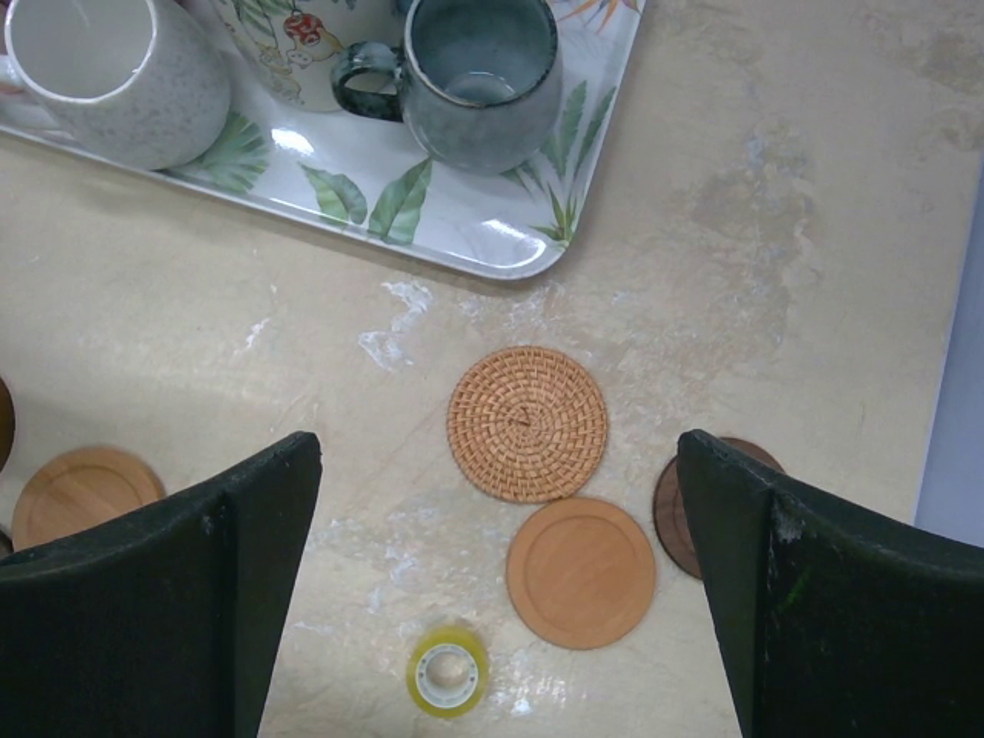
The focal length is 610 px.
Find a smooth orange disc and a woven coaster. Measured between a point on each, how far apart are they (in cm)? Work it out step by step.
Smooth orange disc: pixel (581, 565), depth ≈ 36.7 cm
Woven coaster: pixel (528, 418), depth ≈ 37.7 cm
Difference in the image plane ≈ 9.4 cm
Depth difference = 37.7 - 36.7 = 1.0 cm
Straight-line distance = √(difference in the image plane² + depth difference²) = √(9.4² + 1.0²) = 9.5 cm
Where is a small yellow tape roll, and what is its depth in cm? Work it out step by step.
Pixel: (442, 700)
Edge pixels: (408, 671), (488, 671)
Span in the image = 488 - 408 = 80 px
Actual span ≈ 4.7 cm
Depth = focal length · actual span / span in the image = 610 · 4.7 / 80 = 35.8 cm
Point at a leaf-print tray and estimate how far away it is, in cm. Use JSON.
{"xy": [340, 172], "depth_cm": 39.0}
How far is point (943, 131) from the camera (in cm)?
41.2
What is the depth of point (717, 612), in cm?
12.3
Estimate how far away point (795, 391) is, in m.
0.388
